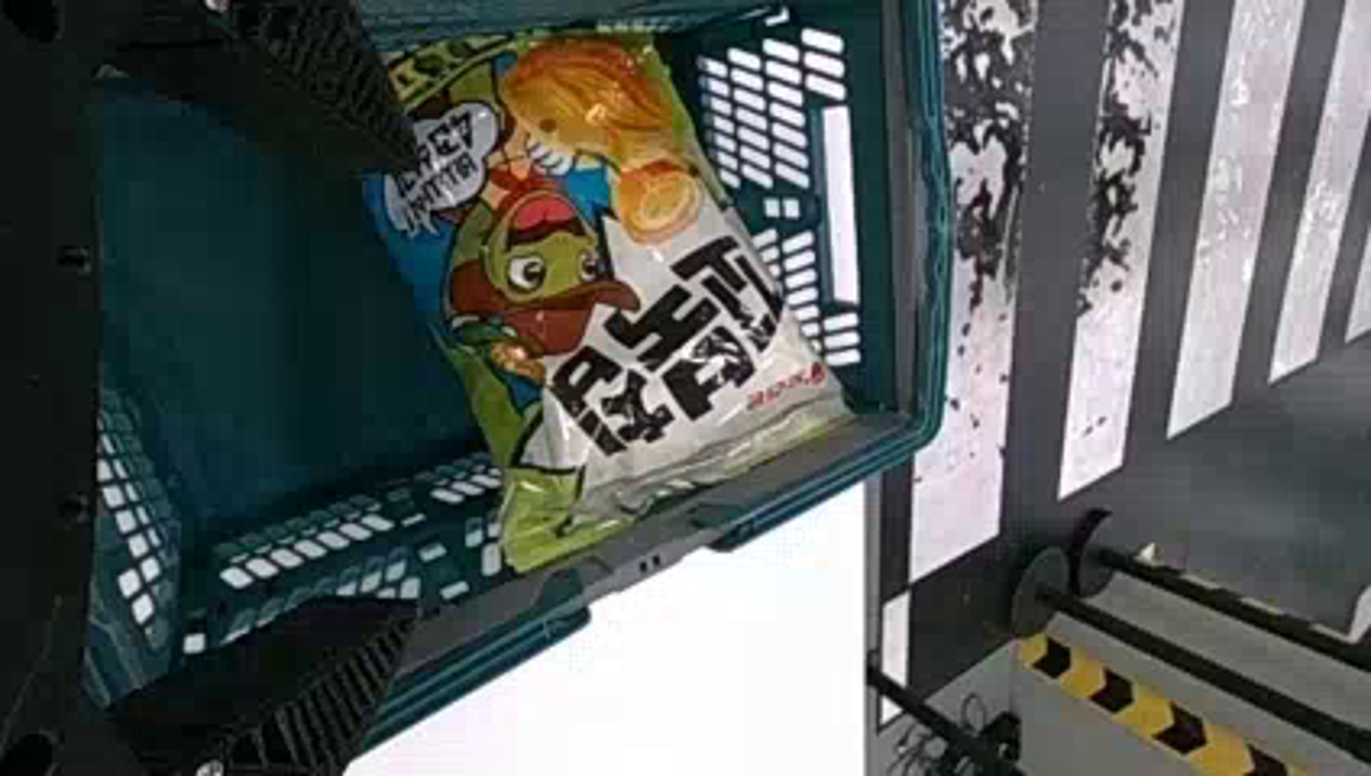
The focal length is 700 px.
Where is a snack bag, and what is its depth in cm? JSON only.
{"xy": [641, 366], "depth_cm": 26.1}
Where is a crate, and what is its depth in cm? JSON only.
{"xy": [302, 476], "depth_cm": 31.7}
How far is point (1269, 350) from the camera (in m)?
3.07
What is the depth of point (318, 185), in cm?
30.0
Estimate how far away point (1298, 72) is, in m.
2.57
